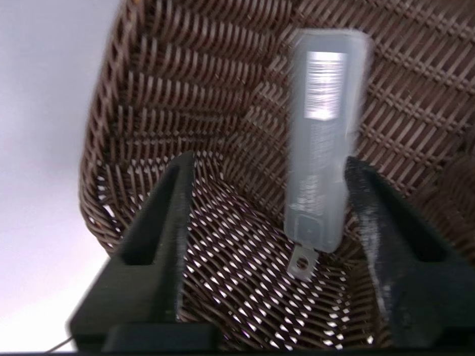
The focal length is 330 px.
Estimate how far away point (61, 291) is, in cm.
28.0
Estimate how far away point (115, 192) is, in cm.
20.3
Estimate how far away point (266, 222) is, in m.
0.233
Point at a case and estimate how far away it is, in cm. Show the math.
Location: (324, 139)
Opposite edges: (307, 279), (334, 30)
Size in pixels = √((334 − 307)² + (279 − 30)²) = 250 px
Real size ≈ 14.8 cm
Depth = focal length × real size ÷ size in pixels = 330 × 14.8 ÷ 250 = 19.5 cm
